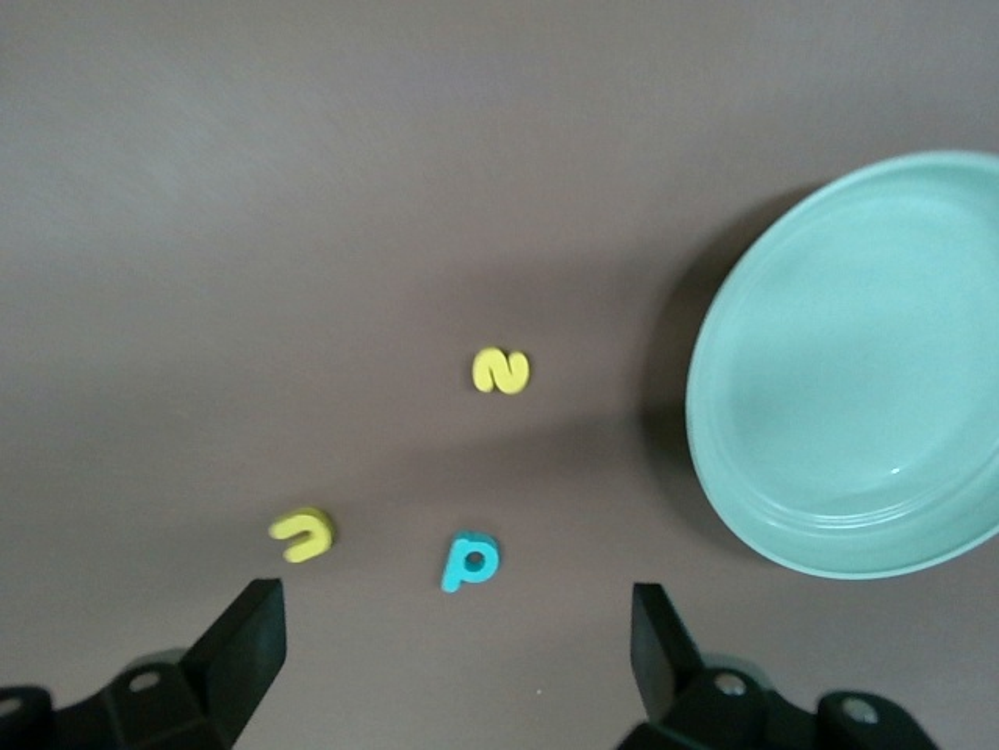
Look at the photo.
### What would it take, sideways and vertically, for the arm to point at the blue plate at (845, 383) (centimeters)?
17.8 cm right and 4.2 cm up in the gripper's frame.

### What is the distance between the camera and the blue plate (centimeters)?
I'd estimate 29.2 cm.

